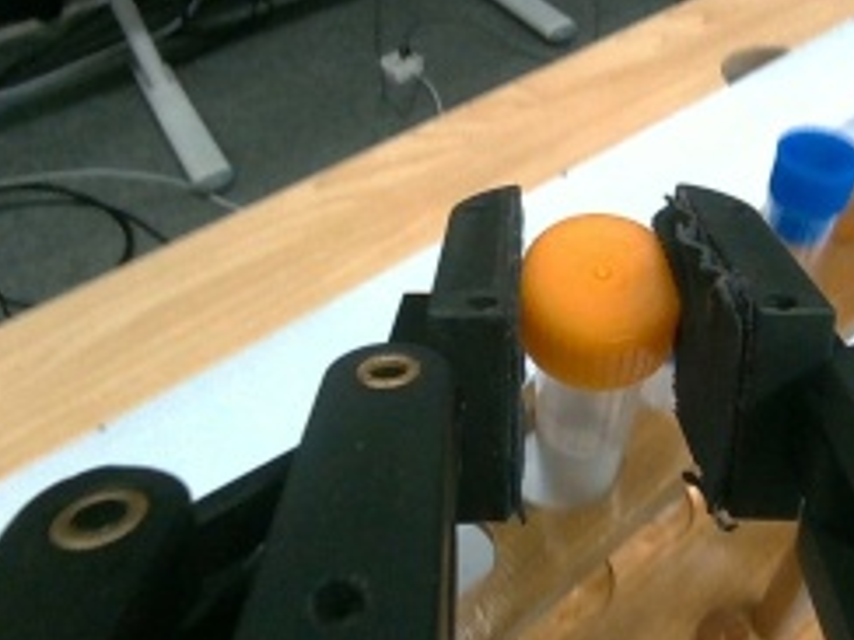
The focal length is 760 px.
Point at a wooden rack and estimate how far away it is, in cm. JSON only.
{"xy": [659, 578], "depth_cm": 19.2}
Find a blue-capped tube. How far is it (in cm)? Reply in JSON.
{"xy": [810, 183], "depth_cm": 14.1}
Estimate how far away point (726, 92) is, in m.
0.37
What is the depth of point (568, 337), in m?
0.09
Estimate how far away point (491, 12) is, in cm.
166.0
